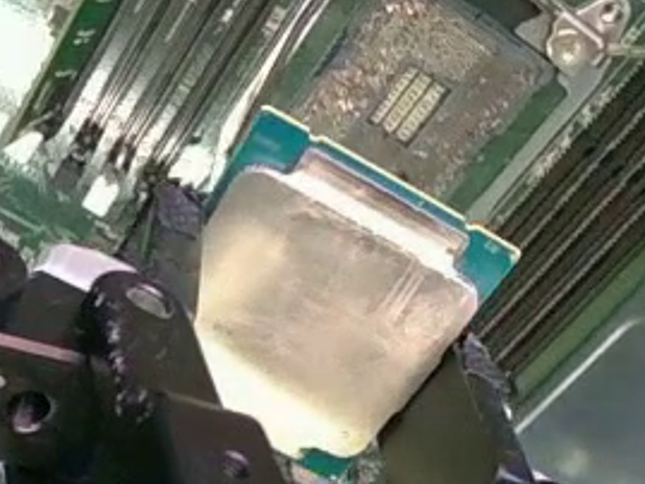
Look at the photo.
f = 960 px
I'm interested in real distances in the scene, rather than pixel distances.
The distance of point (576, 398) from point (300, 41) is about 13.3 centimetres.
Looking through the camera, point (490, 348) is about 29.5 centimetres away.
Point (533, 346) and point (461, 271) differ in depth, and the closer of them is point (461, 271).
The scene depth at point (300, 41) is 25.2 centimetres.
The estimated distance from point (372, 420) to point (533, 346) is 15.4 centimetres.
